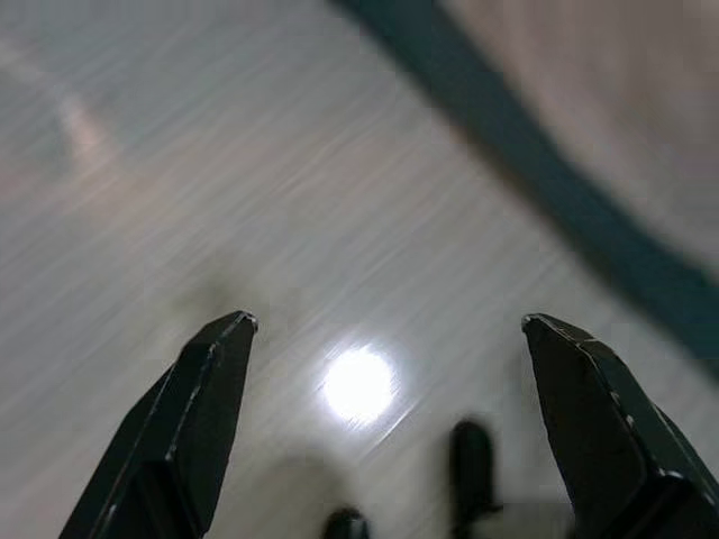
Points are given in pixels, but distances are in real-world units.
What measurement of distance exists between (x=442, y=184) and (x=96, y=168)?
0.604m

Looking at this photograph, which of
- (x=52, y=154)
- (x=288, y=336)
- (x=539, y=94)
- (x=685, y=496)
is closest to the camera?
(x=685, y=496)

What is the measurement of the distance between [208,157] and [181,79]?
16.9cm

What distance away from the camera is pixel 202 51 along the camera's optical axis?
0.839 meters

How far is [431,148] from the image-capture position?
2.639ft

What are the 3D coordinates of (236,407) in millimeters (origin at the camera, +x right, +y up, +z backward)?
(-27, -30, -97)

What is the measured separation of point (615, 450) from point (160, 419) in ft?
0.237

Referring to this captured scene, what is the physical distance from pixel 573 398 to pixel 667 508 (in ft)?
0.078

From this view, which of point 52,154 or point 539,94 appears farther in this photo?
point 52,154

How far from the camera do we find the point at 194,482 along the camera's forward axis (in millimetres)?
73

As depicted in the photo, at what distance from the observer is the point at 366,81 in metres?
0.827

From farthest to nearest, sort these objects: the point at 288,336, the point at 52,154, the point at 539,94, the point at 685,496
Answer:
the point at 52,154 → the point at 288,336 → the point at 539,94 → the point at 685,496

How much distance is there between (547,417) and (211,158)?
785 mm

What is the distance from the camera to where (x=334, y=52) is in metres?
0.840

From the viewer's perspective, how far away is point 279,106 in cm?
81.1

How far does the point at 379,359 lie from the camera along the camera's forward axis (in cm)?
65.5

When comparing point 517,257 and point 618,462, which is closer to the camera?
point 618,462

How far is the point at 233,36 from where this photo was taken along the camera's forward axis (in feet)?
2.778

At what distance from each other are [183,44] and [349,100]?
1.085 ft

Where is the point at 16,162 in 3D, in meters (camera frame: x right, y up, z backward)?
(-0.614, 0.188, -0.805)

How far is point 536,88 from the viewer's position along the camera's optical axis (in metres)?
0.537

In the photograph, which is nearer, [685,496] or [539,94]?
[685,496]

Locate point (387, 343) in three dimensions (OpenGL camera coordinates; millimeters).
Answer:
(34, -108, -663)
